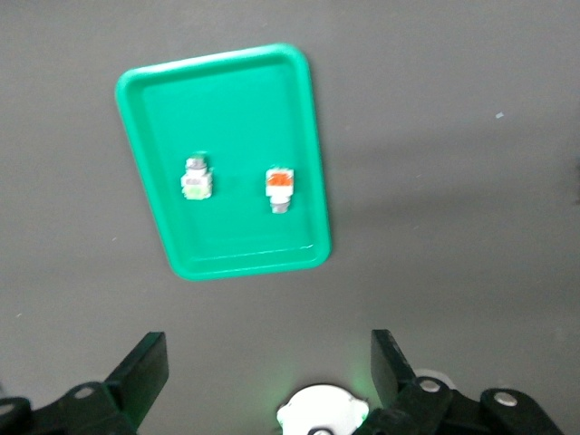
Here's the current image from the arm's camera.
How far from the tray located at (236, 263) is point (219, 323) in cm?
14.4
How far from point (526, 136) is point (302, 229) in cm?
36.0
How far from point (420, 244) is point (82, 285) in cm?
60.6
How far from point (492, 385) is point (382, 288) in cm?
33.4
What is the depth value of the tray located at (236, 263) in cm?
59.7
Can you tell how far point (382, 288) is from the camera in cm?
61.9
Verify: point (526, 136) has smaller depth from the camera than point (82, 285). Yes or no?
Yes
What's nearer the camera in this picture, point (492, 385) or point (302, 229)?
point (302, 229)
